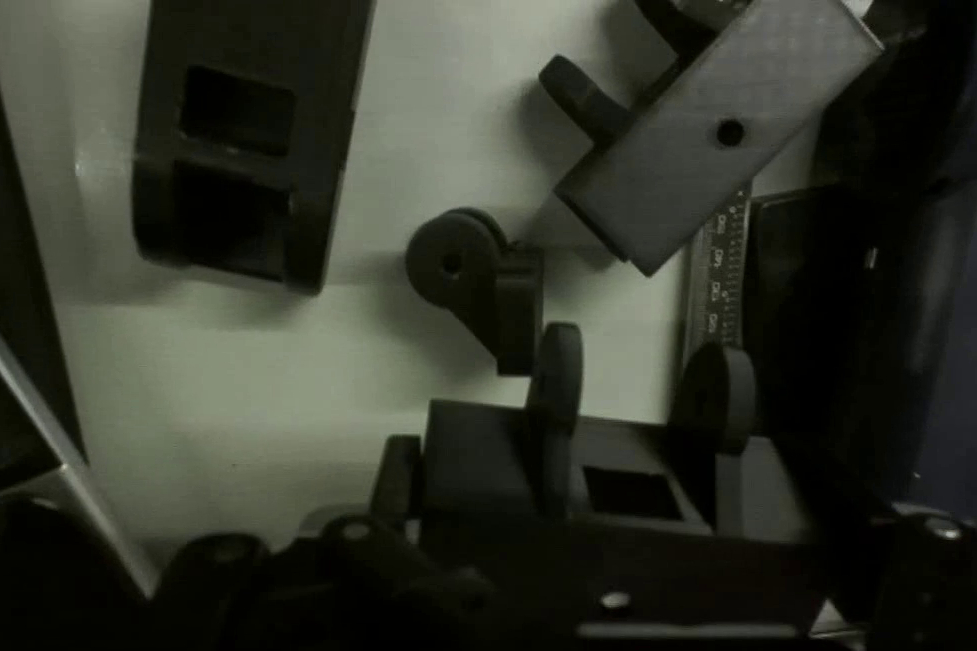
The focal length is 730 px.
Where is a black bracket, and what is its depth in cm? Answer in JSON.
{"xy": [252, 63], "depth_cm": 16.0}
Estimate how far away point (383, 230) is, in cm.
21.7
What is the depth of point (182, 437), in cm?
22.9
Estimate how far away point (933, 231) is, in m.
0.188
